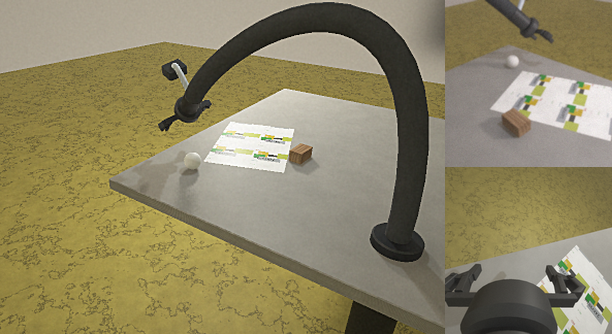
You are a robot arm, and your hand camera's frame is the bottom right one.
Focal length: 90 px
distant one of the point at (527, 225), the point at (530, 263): The point at (527, 225)
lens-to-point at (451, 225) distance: 86.8 centimetres
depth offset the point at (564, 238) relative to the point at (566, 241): 111.2 centimetres
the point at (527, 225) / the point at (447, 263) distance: 105.2 centimetres
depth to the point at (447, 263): 75.2 centimetres
